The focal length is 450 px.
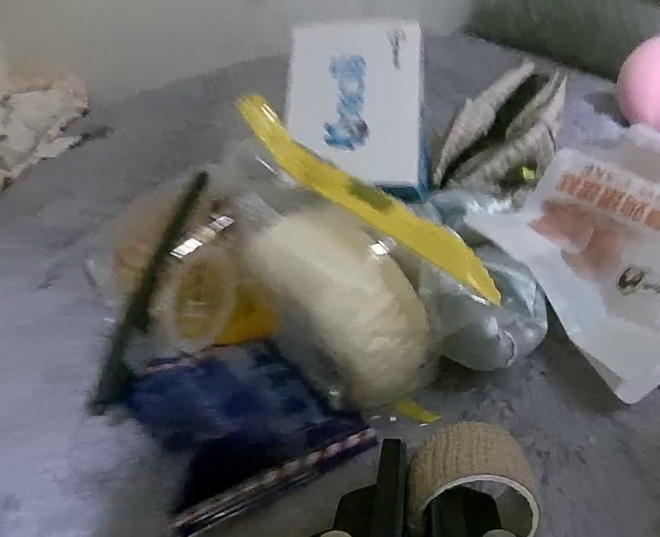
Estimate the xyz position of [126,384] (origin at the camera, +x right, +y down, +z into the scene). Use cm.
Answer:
(-7.9, 4.1, 15.7)

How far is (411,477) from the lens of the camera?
0.10 meters

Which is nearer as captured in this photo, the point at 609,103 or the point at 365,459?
the point at 365,459

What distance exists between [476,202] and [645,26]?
558mm

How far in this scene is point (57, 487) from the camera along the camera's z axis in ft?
0.50

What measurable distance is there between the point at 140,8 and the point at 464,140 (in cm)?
93.8

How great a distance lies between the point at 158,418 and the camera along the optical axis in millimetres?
151

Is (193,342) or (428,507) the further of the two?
(193,342)

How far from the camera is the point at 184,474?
0.15 m

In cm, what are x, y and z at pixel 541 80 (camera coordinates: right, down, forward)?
(12.6, -12.4, 24.7)

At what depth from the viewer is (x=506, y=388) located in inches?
6.14

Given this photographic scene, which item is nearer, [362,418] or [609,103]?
[362,418]

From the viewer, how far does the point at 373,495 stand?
0.09m

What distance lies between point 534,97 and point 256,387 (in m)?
0.23

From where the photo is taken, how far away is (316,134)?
0.592 ft

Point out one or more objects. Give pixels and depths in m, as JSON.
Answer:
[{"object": "tan tape roll", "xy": [473, 467], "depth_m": 0.090}]

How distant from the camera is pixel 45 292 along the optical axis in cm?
27.6

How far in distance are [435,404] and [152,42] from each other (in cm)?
102.6
